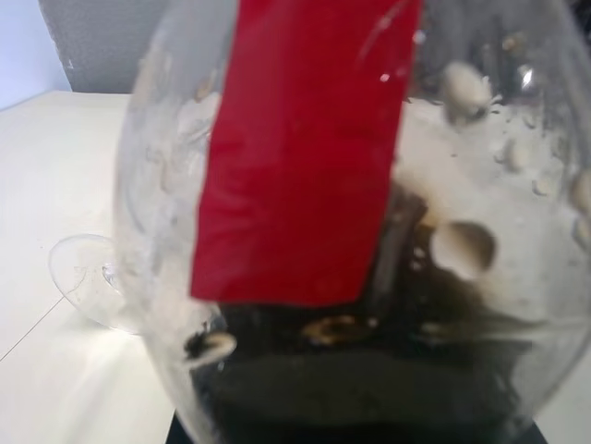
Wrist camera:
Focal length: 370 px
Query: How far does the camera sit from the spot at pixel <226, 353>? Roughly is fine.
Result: 9 centimeters
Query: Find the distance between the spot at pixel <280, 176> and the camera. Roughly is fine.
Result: 12 centimeters
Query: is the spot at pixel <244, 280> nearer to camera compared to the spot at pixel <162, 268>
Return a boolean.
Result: true
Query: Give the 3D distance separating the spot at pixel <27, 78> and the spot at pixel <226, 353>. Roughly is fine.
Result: 76 centimeters
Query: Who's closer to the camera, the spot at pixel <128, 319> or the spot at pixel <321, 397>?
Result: the spot at pixel <321, 397>
